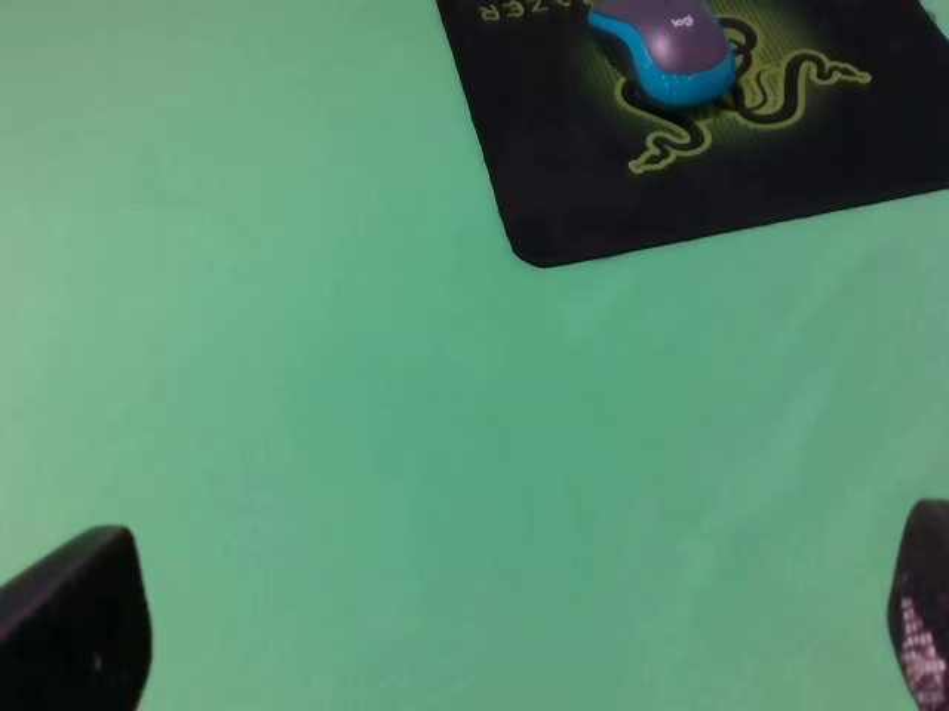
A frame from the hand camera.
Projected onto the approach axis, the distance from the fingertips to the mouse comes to 15.9 inches.
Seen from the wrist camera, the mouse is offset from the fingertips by 3.8 inches to the right.
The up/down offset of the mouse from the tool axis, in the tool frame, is 1.6 inches up.
